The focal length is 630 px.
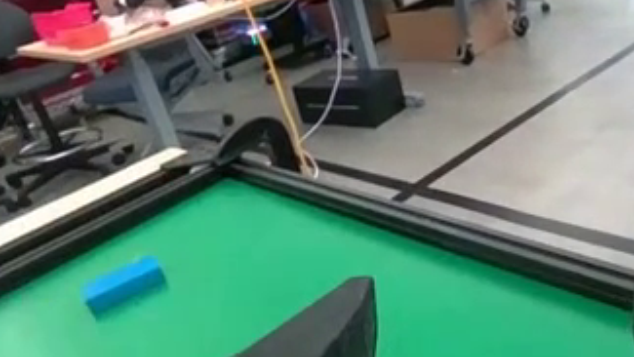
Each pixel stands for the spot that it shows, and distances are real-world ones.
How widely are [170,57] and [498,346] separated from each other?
3276 millimetres

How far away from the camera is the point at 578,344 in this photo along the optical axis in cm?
34.3

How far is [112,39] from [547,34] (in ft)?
8.720

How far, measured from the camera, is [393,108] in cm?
331.7

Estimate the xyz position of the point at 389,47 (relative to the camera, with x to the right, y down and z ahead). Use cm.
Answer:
(49.0, -86.4, 417.1)

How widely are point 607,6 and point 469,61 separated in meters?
1.254

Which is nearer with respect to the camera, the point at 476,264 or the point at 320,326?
the point at 320,326

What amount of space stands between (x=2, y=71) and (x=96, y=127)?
1.752ft

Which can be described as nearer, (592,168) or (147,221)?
(147,221)

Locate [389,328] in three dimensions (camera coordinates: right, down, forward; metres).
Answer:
(0.048, 0.099, 0.411)

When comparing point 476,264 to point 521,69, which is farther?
point 521,69

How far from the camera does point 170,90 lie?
342.0 centimetres

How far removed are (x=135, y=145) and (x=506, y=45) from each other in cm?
226.5

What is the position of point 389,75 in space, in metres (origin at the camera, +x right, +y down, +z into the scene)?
(0.387, -0.540, 3.294)

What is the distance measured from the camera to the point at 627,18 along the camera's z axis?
147.98 inches

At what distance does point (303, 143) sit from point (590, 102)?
1422 millimetres

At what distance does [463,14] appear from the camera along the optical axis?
3.490 meters

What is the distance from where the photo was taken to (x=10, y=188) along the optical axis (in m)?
3.651

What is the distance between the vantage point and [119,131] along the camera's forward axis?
12.701 ft

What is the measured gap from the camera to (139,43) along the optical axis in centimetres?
242.0

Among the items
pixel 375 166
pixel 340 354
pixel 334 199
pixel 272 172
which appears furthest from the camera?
pixel 375 166

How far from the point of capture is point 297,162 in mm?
775

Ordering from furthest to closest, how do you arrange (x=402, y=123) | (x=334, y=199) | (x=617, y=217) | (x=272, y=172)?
1. (x=402, y=123)
2. (x=617, y=217)
3. (x=272, y=172)
4. (x=334, y=199)
